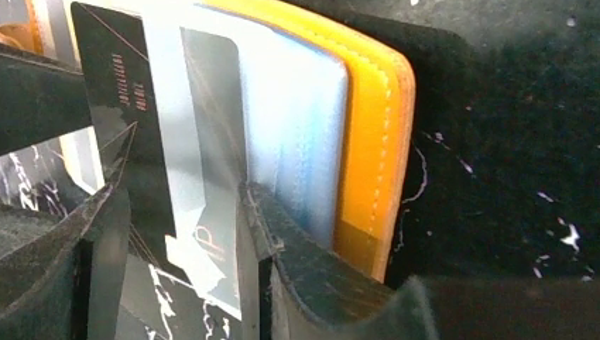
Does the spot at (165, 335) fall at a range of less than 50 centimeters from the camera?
yes
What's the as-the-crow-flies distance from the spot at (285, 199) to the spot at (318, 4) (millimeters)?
Around 45 millimeters, point to point.
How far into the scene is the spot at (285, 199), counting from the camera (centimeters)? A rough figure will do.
It's 14 centimeters away.
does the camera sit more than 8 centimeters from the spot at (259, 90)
yes
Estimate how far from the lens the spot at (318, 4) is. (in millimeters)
It's 118 millimeters away.
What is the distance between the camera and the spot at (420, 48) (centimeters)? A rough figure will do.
The spot at (420, 48) sits about 11 centimeters away.
